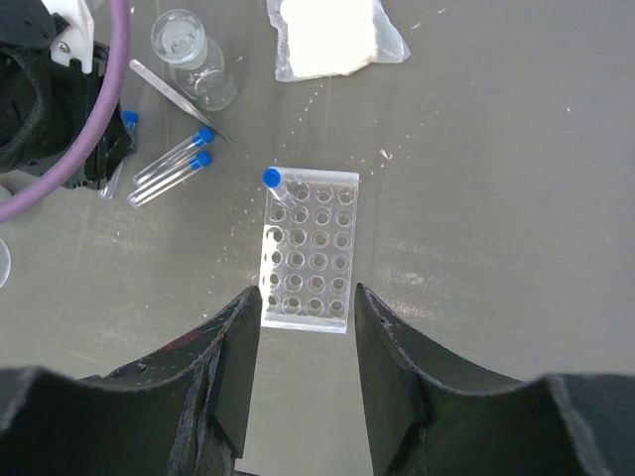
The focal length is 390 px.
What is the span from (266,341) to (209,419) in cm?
28.6

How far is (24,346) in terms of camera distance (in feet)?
1.188

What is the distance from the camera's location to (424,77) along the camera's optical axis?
1.161 ft

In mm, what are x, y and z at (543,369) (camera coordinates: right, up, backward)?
(204, -116, -348)

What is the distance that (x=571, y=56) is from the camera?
1.149 ft

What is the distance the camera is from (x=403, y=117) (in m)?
0.354

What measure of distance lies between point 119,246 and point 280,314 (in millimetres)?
163

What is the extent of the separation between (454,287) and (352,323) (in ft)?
0.322

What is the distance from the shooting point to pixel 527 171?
13.79 inches

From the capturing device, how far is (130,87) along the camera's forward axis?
0.362 m

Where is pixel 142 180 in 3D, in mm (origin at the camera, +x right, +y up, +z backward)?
(-163, 56, -360)

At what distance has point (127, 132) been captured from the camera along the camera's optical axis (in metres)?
0.335

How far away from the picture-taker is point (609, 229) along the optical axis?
1.141 feet

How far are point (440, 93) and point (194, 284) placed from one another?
285 millimetres

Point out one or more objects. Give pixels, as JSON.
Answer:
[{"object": "clear gridded rack", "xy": [309, 249]}]
